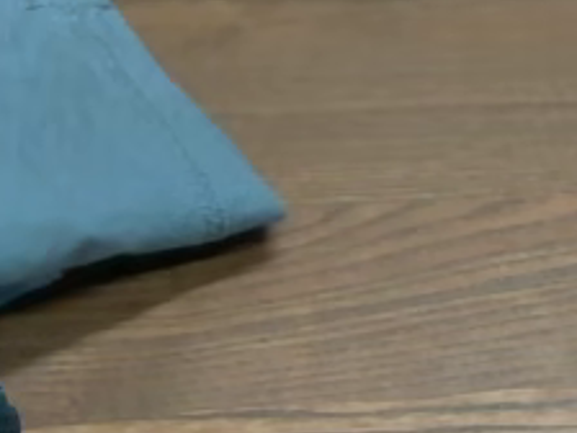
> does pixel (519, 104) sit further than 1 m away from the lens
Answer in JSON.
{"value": false}
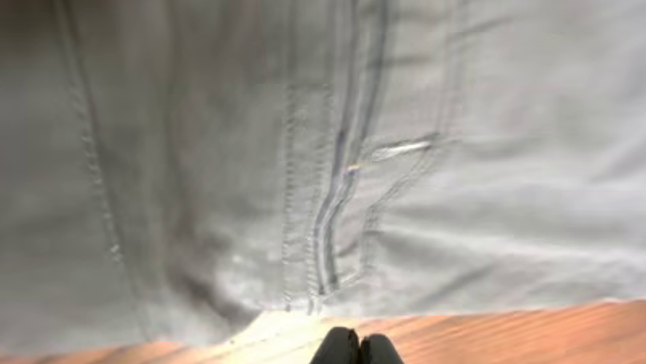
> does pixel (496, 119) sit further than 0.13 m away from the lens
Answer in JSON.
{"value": true}
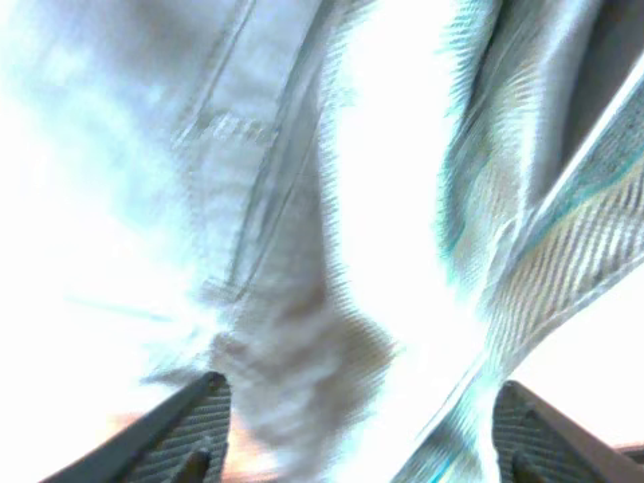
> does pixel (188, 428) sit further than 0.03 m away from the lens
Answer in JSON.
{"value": true}
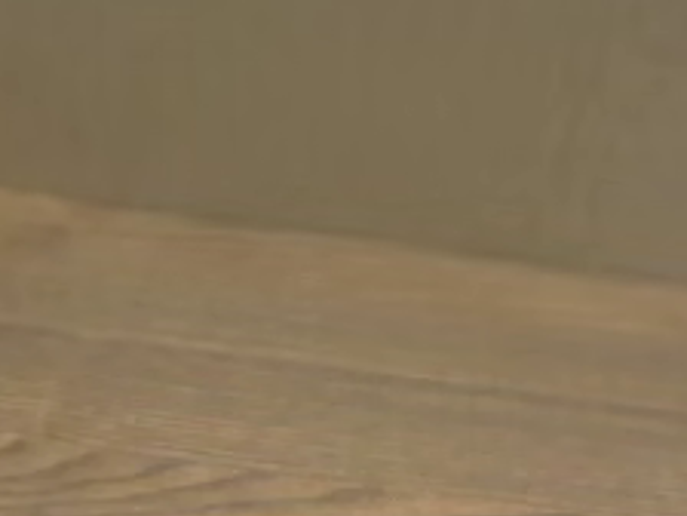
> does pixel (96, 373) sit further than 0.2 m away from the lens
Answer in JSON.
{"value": true}
